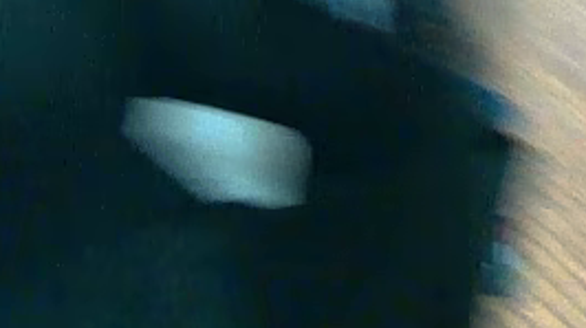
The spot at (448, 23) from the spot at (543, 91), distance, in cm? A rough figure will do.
6
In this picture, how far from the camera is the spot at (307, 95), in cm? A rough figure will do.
30
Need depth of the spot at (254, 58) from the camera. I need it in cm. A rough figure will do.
29
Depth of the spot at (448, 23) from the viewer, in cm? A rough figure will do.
34
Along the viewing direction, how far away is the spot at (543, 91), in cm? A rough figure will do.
35
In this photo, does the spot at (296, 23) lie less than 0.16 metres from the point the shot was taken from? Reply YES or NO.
NO
